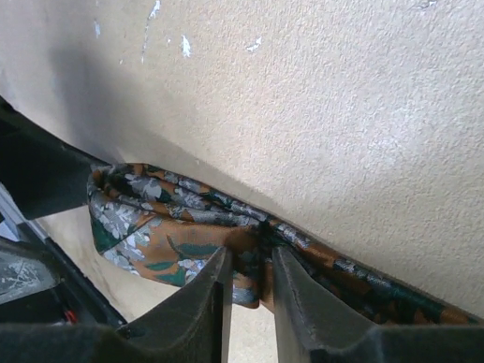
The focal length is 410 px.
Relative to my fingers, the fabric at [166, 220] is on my left.
